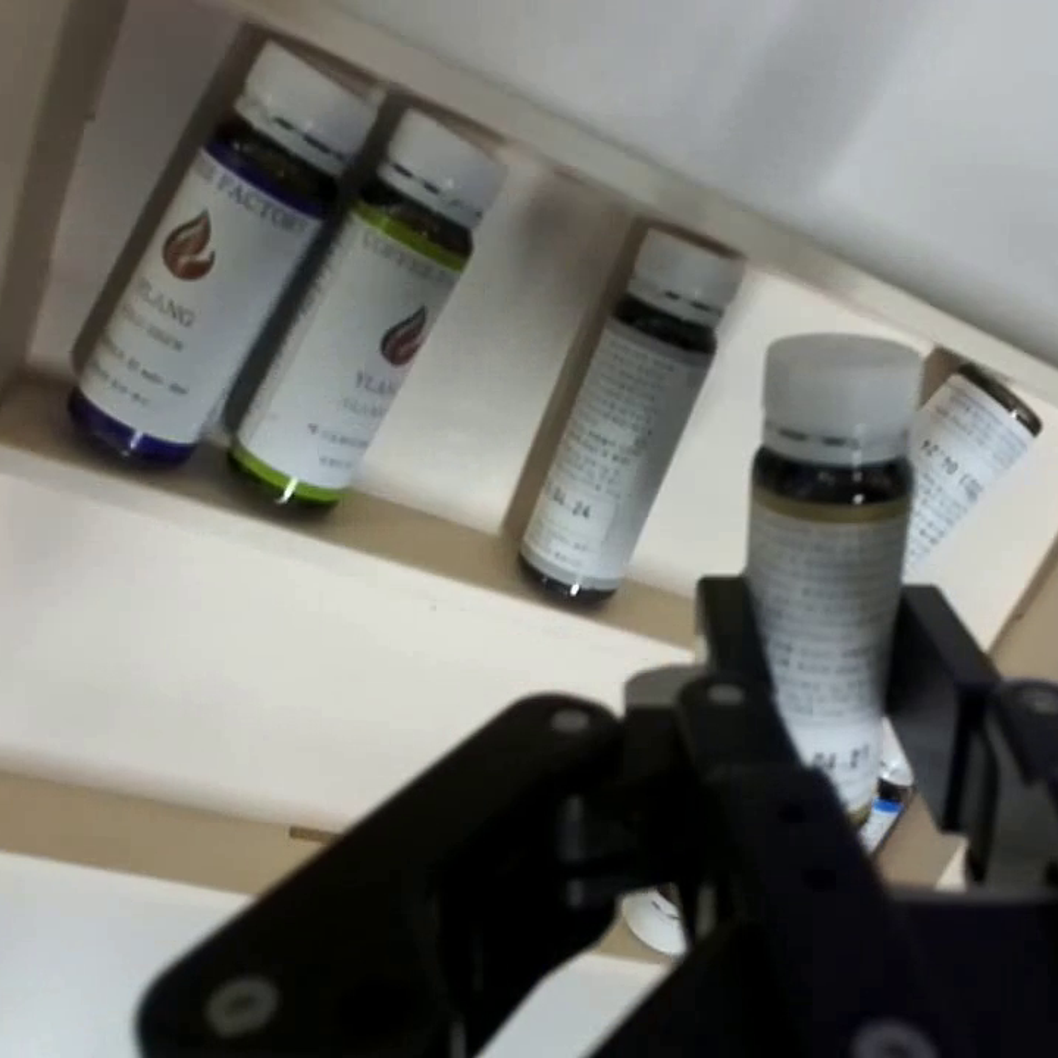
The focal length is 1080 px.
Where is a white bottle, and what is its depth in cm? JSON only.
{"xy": [406, 240], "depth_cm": 19.4}
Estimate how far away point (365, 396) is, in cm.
20.5
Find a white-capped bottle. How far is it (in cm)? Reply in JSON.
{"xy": [654, 350], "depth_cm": 21.5}
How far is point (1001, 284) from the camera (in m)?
0.255
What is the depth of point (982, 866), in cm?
12.9
